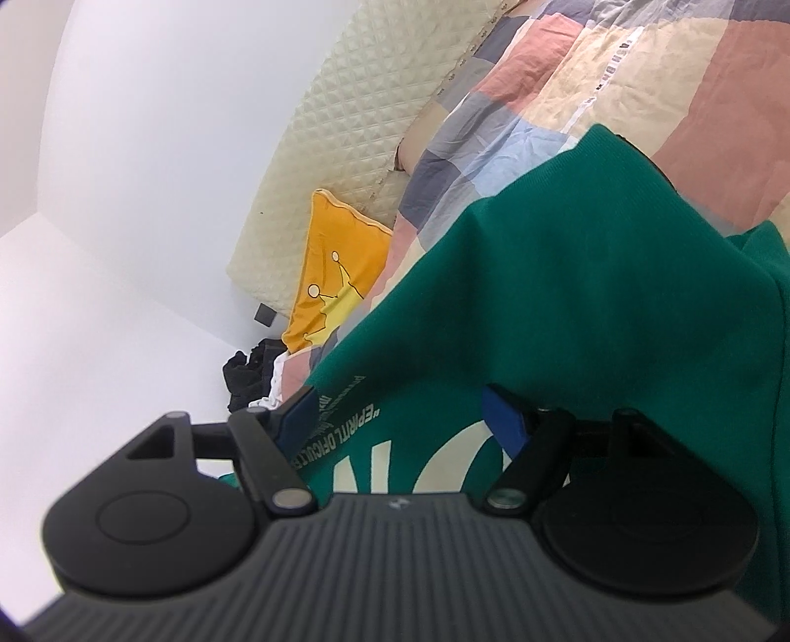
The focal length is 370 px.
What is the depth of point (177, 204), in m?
1.271
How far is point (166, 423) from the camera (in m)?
0.076
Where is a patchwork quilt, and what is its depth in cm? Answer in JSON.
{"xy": [617, 84], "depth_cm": 36.1}
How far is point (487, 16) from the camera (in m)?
0.761
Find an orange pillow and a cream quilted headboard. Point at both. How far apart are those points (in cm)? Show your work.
Orange pillow: at (336, 267), depth ≈ 108.9 cm
Cream quilted headboard: at (336, 148), depth ≈ 105.4 cm
Offset across the image ≈ 37.1 cm
Depth offset = 108.9 - 105.4 = 3.5 cm
Straight-line distance = √(offset across the image² + depth offset²) = √(37.1² + 3.5²) = 37.3 cm
